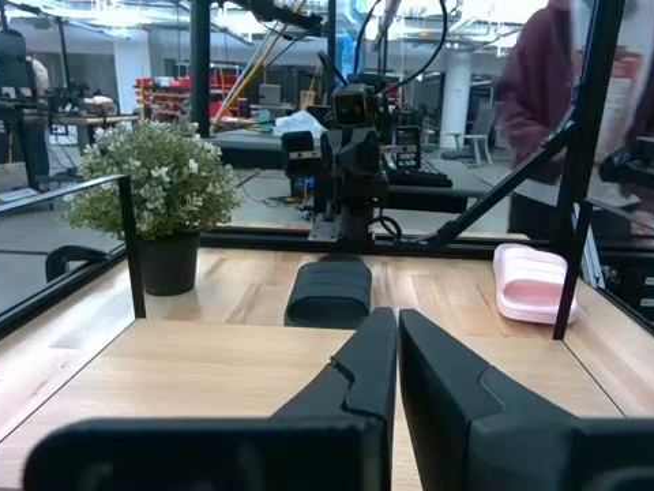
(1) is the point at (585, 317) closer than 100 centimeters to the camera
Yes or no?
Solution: Yes
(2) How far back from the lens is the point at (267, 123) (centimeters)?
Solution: About 137.7 centimeters from the camera.
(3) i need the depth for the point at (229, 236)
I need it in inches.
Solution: The point at (229, 236) sits about 31.5 inches away.
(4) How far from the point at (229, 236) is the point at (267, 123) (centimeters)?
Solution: The distance is about 68.0 centimeters.
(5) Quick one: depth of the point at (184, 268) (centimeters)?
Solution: Approximately 59.7 centimeters.
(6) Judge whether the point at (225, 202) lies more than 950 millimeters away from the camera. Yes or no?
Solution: No
